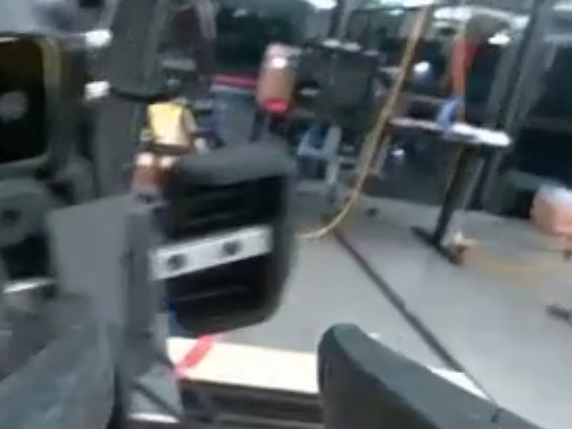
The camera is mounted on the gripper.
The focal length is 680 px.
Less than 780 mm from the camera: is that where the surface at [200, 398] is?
Yep
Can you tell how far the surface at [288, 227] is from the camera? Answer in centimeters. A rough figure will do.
I'd say 23 cm.
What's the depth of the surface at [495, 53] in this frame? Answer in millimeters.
Roughly 4442 mm.
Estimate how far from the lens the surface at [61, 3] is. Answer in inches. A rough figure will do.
Estimated at 8 in.
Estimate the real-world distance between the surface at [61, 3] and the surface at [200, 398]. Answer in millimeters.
Straight line: 394 mm.
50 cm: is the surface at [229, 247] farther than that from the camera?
Nope
